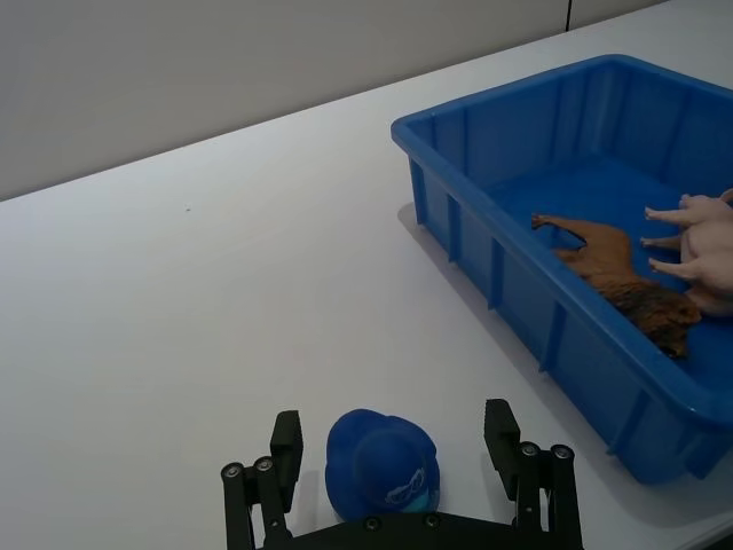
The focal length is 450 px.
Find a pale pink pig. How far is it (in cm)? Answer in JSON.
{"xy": [703, 217], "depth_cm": 23.1}
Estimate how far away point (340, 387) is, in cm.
22.7
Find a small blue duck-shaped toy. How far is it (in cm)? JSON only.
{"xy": [383, 470], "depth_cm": 15.3}
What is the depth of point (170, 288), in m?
0.303
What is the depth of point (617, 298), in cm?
20.1
